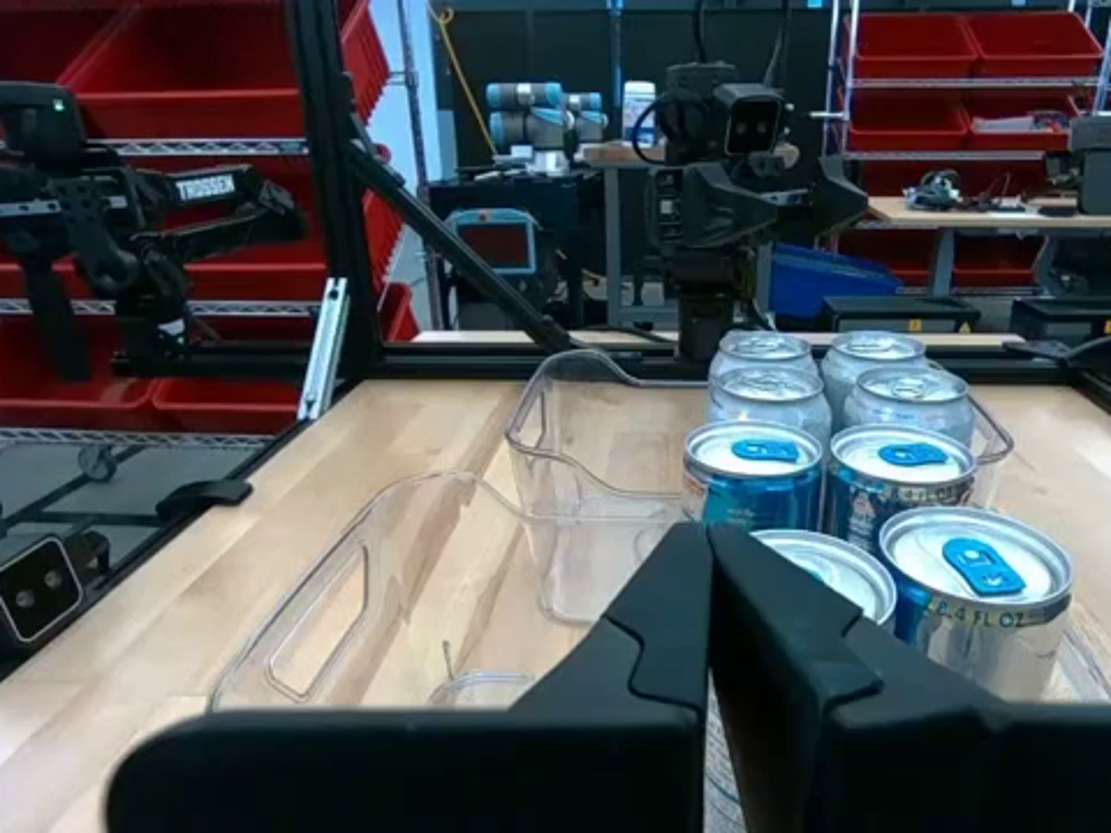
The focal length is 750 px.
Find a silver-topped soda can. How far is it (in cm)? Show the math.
Position in the image: (913, 396)
Edges: (855, 390), (973, 410)
Apparent span = √((973 - 855)² + (410 - 390)²) = 120 px
True span ≈ 5.7 cm
Distance = focal length · true span / apparent span = 750 · 5.7 / 120 = 35.6 cm
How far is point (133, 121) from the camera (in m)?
1.58
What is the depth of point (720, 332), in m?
0.75
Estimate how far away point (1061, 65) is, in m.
3.35
